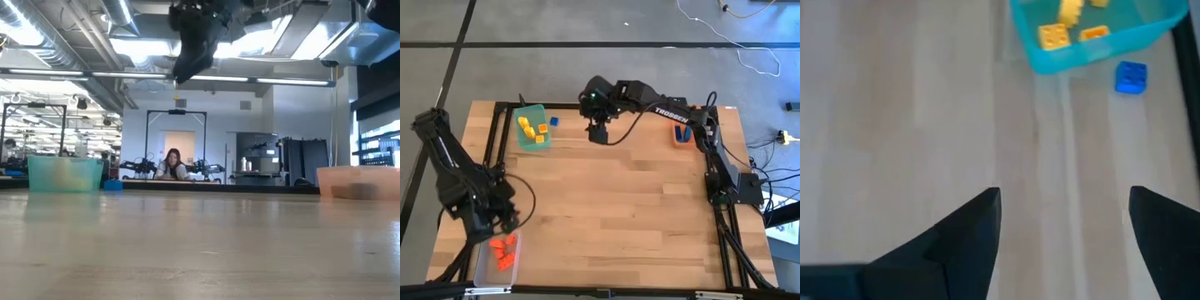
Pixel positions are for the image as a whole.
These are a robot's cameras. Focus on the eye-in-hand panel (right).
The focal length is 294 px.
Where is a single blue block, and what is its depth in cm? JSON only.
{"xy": [1131, 77], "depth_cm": 35.0}
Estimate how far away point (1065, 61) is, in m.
0.345
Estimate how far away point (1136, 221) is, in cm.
9.2
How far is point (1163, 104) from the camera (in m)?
0.371
